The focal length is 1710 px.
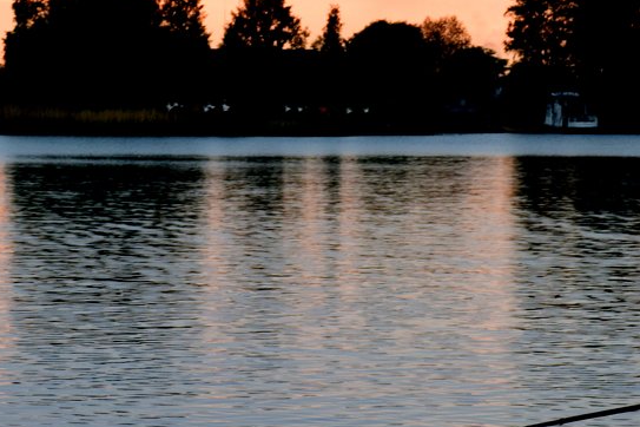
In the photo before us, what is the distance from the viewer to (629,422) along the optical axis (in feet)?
53.0

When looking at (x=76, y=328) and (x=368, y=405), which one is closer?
(x=368, y=405)

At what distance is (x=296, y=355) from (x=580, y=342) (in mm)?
3813

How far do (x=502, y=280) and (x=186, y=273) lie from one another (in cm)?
573

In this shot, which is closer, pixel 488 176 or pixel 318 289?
pixel 318 289

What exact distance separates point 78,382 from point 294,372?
8.15 feet

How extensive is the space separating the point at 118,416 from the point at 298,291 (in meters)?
12.1

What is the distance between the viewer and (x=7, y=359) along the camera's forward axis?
20.1 meters

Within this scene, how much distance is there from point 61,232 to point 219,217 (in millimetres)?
6913

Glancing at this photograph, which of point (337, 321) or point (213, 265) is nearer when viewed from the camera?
point (337, 321)

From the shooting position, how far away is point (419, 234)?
41.4 meters

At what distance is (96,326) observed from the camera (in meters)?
23.2

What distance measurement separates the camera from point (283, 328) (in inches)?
916

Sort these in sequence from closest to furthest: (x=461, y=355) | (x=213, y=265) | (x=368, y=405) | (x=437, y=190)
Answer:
(x=368, y=405) < (x=461, y=355) < (x=213, y=265) < (x=437, y=190)

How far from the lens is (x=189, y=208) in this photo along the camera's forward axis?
1972 inches

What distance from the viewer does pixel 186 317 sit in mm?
24374

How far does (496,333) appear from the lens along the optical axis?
899 inches

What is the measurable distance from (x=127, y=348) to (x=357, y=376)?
11.5 feet

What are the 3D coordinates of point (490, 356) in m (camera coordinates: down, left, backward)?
(1.72, -2.05, -20.60)

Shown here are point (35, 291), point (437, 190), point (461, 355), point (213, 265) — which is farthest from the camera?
point (437, 190)

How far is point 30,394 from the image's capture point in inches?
687

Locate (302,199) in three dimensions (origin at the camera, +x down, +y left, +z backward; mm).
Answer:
(-443, 577, -55975)

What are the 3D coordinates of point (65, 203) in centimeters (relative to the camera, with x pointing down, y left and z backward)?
(-30, 769, -5180)
